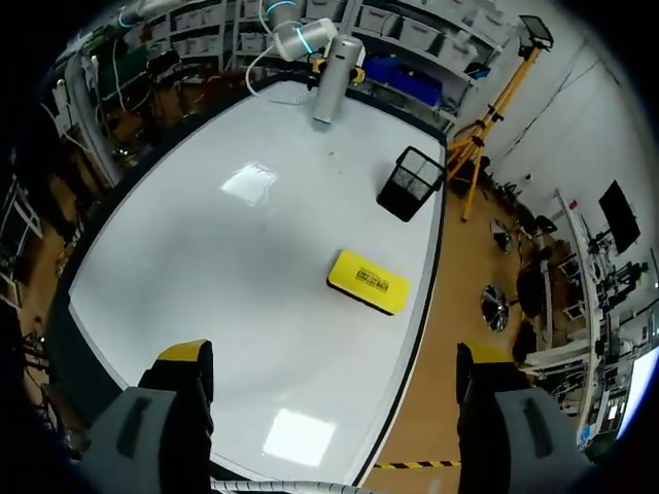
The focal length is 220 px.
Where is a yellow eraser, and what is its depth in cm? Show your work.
Pixel: (355, 277)
Opposite edges: (334, 265), (406, 301)
Apparent span = sqrt((406 - 334)**2 + (301 - 265)**2) = 80 px
Actual span ~ 11.0 cm
Distance from the camera = focal length * actual span / apparent span = 220 * 11.0 / 80 = 30.2 cm
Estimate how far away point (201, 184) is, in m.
0.32
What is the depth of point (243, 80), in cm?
142.3
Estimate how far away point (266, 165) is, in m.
0.37
